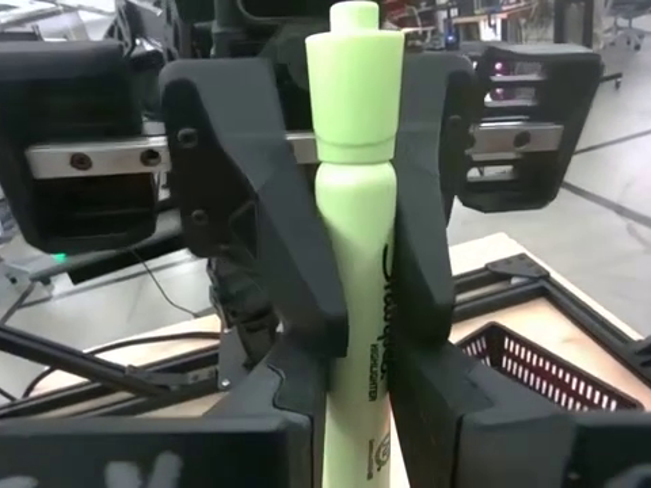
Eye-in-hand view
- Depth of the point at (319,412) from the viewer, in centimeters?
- approx. 6.4 cm
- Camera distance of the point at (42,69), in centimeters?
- approx. 11.4 cm
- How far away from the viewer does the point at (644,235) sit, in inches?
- approx. 83.9 in
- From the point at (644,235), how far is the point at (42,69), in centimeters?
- approx. 257.1 cm
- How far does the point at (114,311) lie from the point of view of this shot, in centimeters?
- approx. 239.8 cm
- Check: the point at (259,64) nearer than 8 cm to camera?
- no
